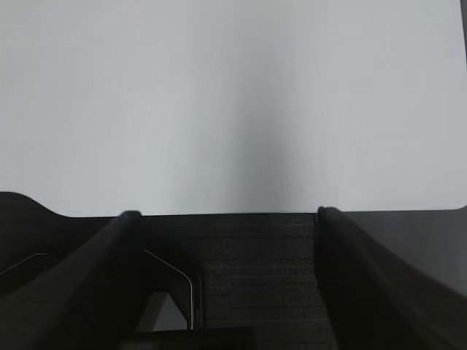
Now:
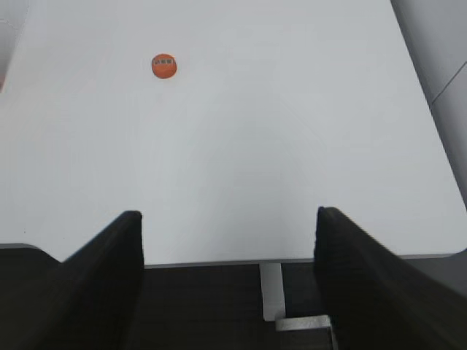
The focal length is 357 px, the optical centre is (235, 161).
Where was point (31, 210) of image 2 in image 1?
[22, 160]
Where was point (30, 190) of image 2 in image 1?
[18, 137]
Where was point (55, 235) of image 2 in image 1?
[52, 187]
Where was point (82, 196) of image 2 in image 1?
[75, 145]
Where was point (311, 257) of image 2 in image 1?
[310, 213]
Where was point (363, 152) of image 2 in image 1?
[380, 100]
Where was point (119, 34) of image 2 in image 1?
out of view
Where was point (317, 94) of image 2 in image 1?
[337, 21]
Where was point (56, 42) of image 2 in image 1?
out of view
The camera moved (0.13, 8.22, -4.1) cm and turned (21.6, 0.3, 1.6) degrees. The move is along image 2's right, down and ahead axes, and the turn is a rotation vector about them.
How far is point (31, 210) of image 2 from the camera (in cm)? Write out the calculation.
In image 1: (22, 160)
Lens distortion: small
Corrected for the turn = (22, 160) rotated by (-21.6, -0.3, -1.6) degrees = (5, 308)
Parallax in y = 308 − 210 = 98 px
Pixels from centre = 308 − 161 = 147 px
Depth = (focal length × move down − pixels from centre × move ahead) / parallax = (357 × 8.22 − 147 × (-4.1)) / 98 = (2934.54 − (-602.7)) / 98 = 3537.24 / 98 = 36.1 cm
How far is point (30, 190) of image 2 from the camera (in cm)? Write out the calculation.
In image 1: (18, 137)
Lens distortion: small
Corrected for the turn = (18, 137) rotated by (-21.6, -0.3, -1.6) degrees = (6, 282)
Parallax in y = 282 − 190 = 92 px
Pixels from centre = 282 − 161 = 121 px
Depth = (focal length × move down − pixels from centre × move ahead) / parallax = (357 × 8.22 − 121 × (-4.1)) / 92 = (2934.54 − (-496.1)) / 92 = 3430.64 / 92 = 37.3 cm
